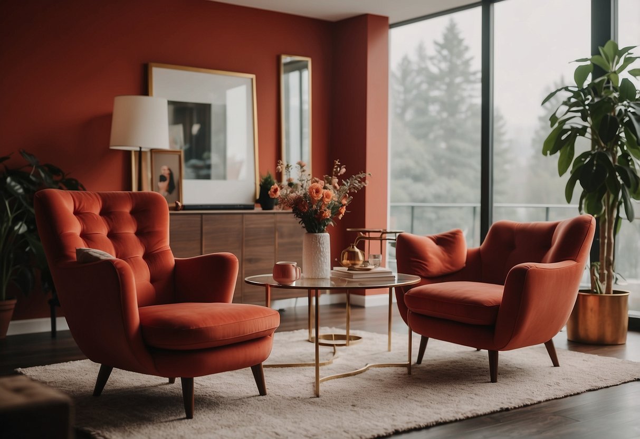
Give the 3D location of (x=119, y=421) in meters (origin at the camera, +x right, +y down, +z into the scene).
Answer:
(-0.80, 0.81, 2.71)

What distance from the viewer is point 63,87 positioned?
4.96 meters

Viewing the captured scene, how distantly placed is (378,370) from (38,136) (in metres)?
2.98

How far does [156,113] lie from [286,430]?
114 inches

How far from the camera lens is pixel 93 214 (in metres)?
3.28

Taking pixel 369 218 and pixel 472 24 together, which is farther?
pixel 472 24

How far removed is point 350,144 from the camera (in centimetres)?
625

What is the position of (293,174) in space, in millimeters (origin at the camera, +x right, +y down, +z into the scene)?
(-237, -398, 5980)

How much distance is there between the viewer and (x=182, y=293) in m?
3.38

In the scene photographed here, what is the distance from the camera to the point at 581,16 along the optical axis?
5.37 m

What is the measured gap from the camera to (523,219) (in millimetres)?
6629

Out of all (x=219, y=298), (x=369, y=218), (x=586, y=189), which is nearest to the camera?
(x=219, y=298)

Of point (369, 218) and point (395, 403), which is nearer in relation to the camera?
point (395, 403)

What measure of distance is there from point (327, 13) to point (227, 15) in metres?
0.93

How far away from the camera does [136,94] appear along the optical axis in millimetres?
5332

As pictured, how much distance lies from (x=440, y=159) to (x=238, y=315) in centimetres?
1190

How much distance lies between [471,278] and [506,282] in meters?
0.86

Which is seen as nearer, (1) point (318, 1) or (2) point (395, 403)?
(2) point (395, 403)

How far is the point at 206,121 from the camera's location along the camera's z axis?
5.59 meters

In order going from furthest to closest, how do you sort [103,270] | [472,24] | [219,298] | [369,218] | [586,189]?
1. [472,24]
2. [369,218]
3. [586,189]
4. [219,298]
5. [103,270]

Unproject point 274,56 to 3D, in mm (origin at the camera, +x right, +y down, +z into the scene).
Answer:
(-410, -1454, 6062)

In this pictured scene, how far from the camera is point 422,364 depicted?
372 cm

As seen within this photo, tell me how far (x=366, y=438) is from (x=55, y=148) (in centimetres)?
345
